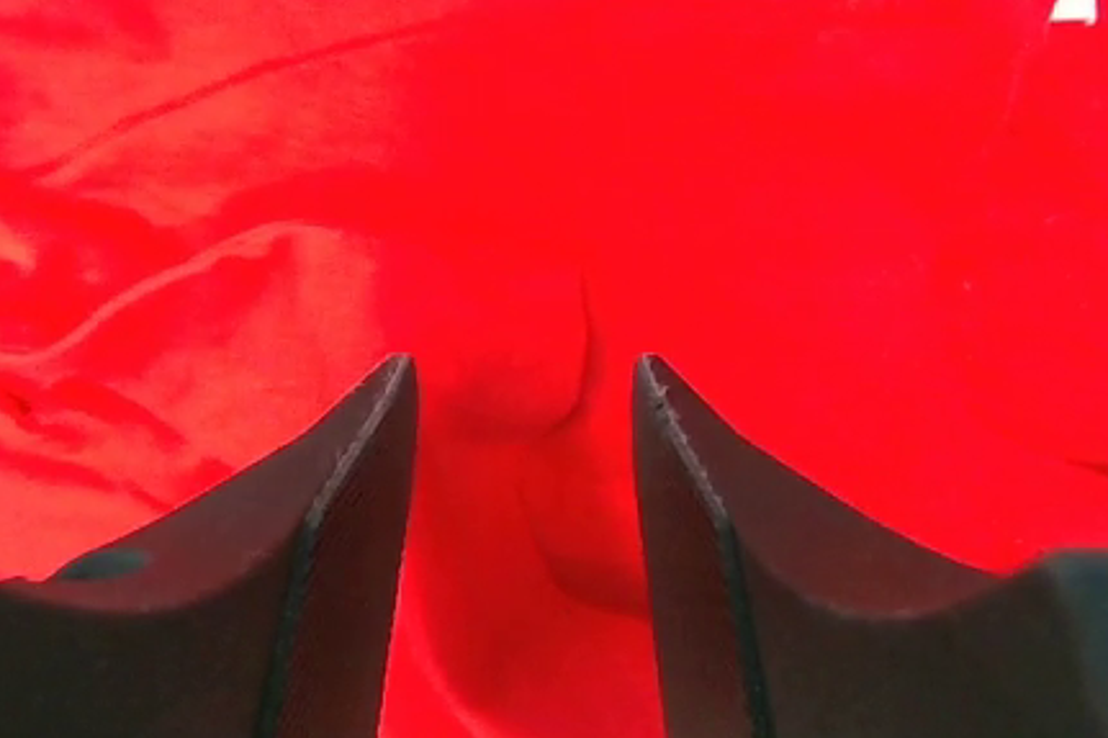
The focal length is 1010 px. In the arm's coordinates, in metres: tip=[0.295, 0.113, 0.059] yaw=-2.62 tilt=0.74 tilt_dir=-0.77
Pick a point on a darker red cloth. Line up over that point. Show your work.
Darker red cloth: pixel (230, 14)
Where the gripper would land: (573, 323)
Error right in the image ≈ -0.065 m
Error up in the image ≈ 0.056 m
Image right, in the arm's axes = (cos(yaw), sin(yaw)) = (cos(-2.62), sin(-2.62)) = (-0.867, -0.498)
Image up, in the arm's axes = (-sin(yaw), cos(yaw)) = (0.498, -0.867)
Move = error right × image right + error up × image up = -0.065 × (-0.867, -0.498) + 0.056 × (0.498, -0.867) = (0.084, -0.016) m
Goal = tip + move = (0.295, 0.113) + (0.084, -0.016) = (0.379, 0.097) m
Length of the move = √(0.084² + (-0.016)²) = 0.086 m
Lined up before moving (within 0.02 m)? 0.086 ≥ 0.02, so no
